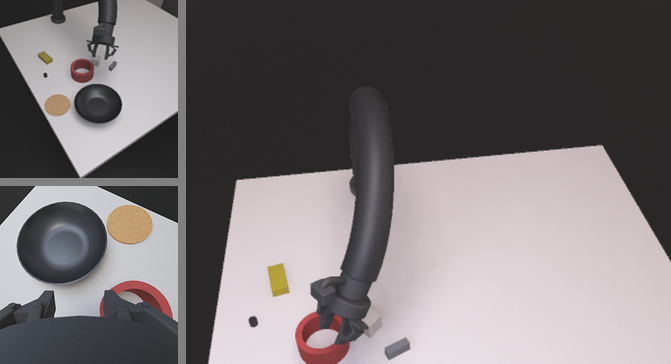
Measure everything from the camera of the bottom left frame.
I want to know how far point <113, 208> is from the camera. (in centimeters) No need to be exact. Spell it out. twenty-eight centimetres
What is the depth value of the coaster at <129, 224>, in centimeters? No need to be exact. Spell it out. twenty-six centimetres
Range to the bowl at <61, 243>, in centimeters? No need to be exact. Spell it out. twenty-five centimetres
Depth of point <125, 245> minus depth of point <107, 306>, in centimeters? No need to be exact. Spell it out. seventeen centimetres
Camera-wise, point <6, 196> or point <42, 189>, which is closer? point <42, 189>
